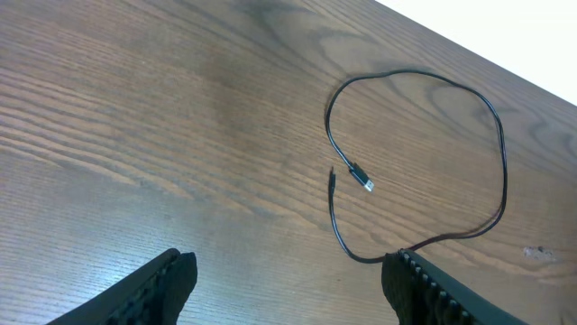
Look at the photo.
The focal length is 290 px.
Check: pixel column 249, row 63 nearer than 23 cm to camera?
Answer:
No.
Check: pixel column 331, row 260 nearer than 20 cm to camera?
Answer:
No.
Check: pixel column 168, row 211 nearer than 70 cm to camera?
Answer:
Yes.
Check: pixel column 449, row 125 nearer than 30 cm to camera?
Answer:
No.
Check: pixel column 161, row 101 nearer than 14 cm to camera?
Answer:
No.
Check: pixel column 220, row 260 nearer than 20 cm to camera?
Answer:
No.
